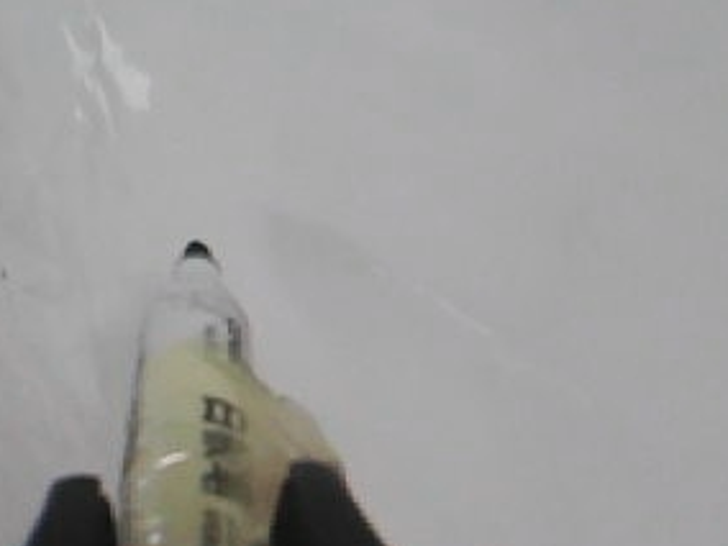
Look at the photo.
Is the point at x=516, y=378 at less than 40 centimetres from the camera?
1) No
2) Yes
2)
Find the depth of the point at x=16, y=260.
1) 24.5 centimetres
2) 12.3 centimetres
1)
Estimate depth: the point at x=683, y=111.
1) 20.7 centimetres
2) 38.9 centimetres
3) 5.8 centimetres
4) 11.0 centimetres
1)
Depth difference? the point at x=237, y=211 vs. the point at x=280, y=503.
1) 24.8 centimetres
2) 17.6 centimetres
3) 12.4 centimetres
3)
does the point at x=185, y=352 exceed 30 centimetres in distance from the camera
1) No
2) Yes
1)
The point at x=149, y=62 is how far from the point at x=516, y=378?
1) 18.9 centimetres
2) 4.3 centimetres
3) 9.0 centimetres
3)
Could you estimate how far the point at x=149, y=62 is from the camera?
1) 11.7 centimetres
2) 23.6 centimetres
2)
